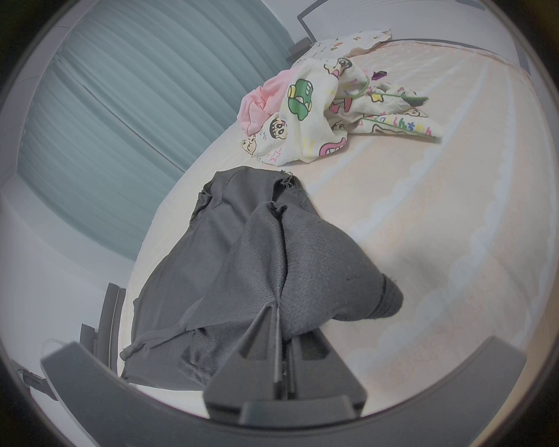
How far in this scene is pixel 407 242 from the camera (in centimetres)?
8.8

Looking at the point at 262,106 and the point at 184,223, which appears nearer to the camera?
the point at 262,106

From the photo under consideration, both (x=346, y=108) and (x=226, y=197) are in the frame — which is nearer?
(x=346, y=108)

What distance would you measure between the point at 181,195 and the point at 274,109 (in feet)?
2.033

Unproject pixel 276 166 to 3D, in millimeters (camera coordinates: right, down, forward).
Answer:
(-5, -92, 236)

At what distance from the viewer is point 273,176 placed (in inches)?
7.72

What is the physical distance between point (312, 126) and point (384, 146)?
8.6cm

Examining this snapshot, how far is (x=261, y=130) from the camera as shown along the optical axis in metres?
0.229

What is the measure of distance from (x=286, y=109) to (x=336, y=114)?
0.202ft

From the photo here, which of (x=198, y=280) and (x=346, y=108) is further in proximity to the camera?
(x=198, y=280)

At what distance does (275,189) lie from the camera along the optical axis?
0.180 m

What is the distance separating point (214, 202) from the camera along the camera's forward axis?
28.9cm

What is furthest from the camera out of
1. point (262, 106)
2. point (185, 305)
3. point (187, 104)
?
point (187, 104)

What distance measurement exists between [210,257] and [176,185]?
3.696 feet

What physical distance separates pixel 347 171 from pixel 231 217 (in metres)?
0.162

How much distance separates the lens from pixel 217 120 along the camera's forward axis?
117.7 cm

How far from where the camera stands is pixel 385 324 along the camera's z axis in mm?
71

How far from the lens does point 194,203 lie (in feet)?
1.316

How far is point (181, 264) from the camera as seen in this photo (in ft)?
0.749

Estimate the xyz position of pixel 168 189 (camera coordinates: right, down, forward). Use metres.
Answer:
(-1.195, -0.372, 1.374)

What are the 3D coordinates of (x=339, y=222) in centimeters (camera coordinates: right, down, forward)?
(5.3, -0.1, 12.9)

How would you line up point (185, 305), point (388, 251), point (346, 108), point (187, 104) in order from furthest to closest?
point (187, 104) > point (185, 305) > point (346, 108) > point (388, 251)

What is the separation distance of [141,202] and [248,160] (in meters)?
1.810
